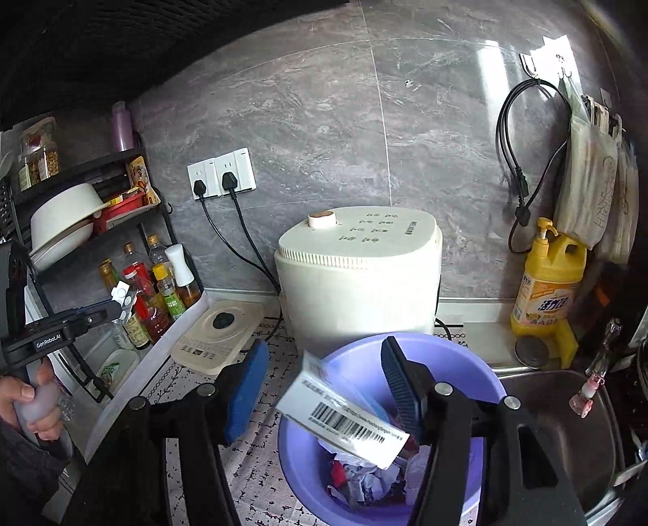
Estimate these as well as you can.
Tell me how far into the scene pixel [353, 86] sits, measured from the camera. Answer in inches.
12.8
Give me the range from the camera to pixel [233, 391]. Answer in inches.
3.0
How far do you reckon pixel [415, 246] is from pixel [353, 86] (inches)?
12.0
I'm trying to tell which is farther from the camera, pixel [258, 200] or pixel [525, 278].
pixel [258, 200]
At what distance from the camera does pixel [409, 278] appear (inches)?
9.0
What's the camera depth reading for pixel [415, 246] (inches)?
9.3
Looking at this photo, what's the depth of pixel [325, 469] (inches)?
7.8
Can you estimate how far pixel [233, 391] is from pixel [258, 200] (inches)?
18.3
